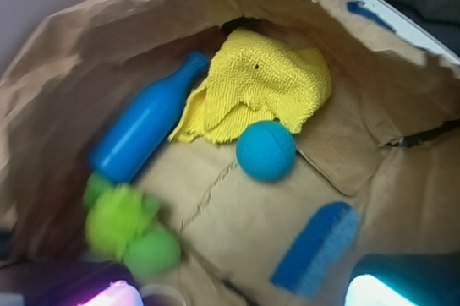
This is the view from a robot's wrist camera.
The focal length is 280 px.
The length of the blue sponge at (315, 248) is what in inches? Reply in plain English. The longest side of the blue sponge at (315, 248) is approximately 2.8 inches.
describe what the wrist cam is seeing The camera looks down into an open brown paper bag with several colorful items in it. There's a blue bottle-shaped object, a crumpled yellow cloth, a round blue ball, a blue brush or sponge-like item and some bright green objects. Dark gripper parts with glowing pink and cyan areas show at the bottom edge.
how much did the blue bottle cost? Can't tell from the photo.
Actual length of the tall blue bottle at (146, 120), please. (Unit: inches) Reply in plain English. The span of the tall blue bottle at (146, 120) along its longest direction is 4.4 inches.
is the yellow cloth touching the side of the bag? Yes, the yellow cloth is resting up against the bag's side.
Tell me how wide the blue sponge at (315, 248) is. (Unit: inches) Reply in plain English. Measured across, the blue sponge at (315, 248) comes to 1.2 inches.
